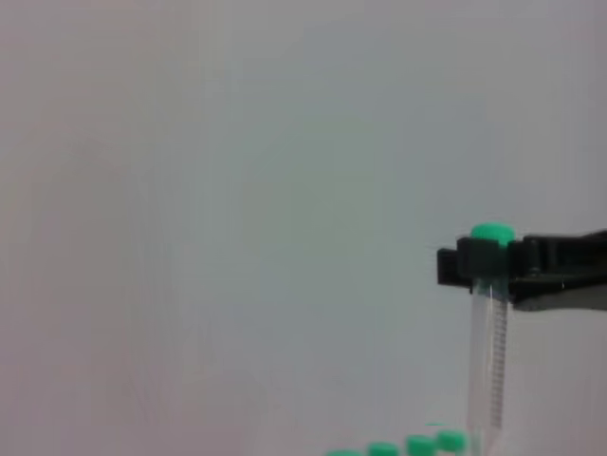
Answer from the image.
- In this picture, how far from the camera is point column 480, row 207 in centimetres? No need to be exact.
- 46 centimetres.
